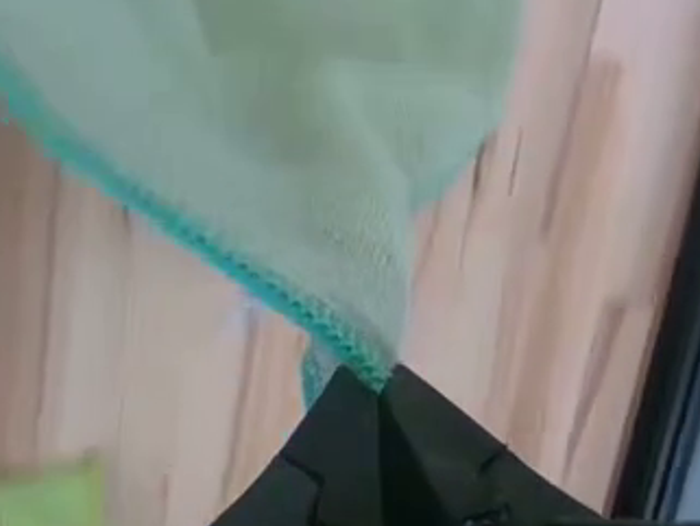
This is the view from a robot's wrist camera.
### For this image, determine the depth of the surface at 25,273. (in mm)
~235 mm

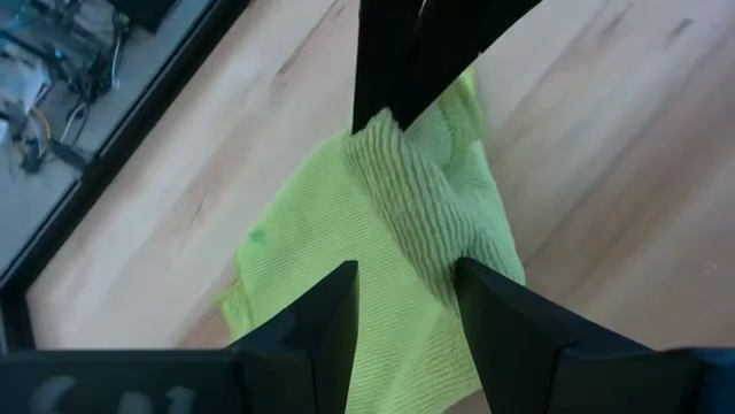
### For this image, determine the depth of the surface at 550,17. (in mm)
~202 mm

